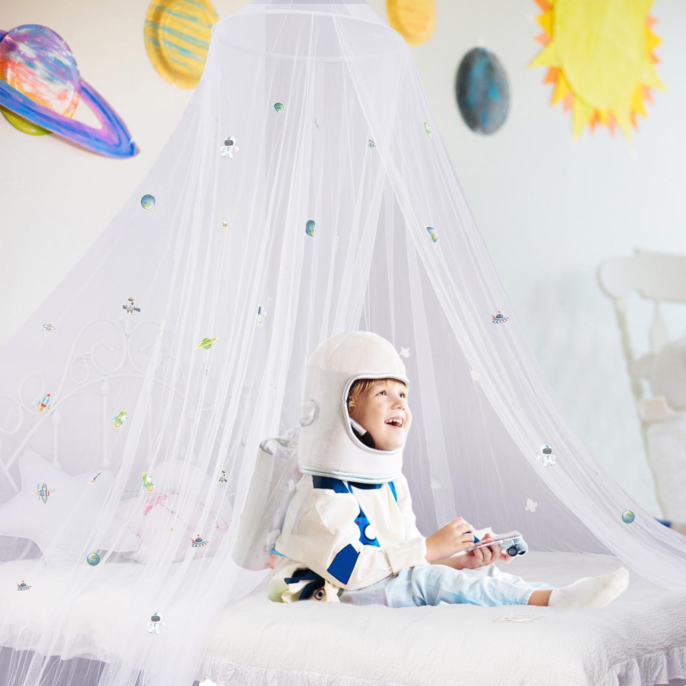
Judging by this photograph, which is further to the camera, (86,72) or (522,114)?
(522,114)

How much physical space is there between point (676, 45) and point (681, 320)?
1.28 m

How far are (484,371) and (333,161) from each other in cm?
77

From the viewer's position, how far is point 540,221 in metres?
3.90

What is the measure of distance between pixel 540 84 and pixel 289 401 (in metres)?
2.37

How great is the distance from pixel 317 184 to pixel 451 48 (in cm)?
197

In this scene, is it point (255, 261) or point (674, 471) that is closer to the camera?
point (255, 261)

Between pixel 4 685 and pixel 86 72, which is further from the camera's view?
pixel 86 72

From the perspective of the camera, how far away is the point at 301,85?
2459mm

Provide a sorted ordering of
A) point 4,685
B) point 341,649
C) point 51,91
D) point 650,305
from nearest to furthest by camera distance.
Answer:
point 341,649 < point 4,685 < point 51,91 < point 650,305

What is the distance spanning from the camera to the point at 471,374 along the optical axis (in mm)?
2461

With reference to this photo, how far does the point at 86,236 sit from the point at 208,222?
3.28ft

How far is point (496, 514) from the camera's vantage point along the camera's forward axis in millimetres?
2574

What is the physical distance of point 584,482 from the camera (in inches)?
84.9

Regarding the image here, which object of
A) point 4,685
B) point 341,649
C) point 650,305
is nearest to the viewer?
point 341,649

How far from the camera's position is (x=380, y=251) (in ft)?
8.23

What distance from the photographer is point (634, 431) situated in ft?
12.2

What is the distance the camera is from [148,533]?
2.18m

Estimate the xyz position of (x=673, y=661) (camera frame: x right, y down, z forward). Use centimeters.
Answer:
(71, 68, 177)

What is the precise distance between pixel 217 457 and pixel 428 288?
81cm

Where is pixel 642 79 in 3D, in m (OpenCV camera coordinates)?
(1.40, -1.23, 3.88)

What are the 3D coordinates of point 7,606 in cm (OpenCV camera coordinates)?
(-92, 72, 227)

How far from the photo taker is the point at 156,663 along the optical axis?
6.34ft
